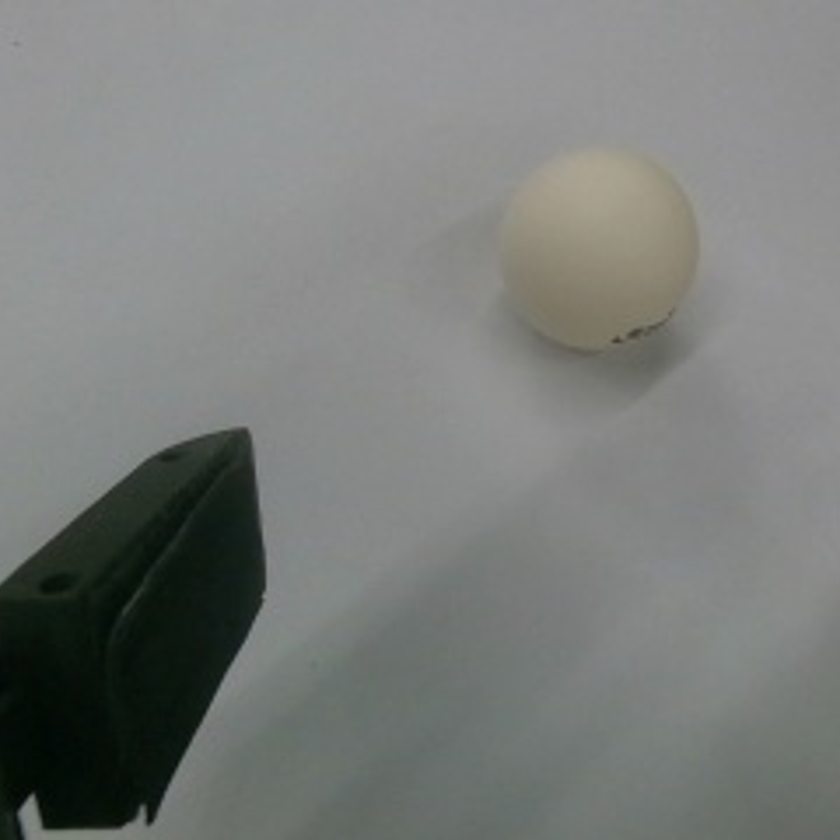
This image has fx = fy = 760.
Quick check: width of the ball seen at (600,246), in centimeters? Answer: Something like 3.8 cm.
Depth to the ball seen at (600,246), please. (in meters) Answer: Estimated at 0.139 m.
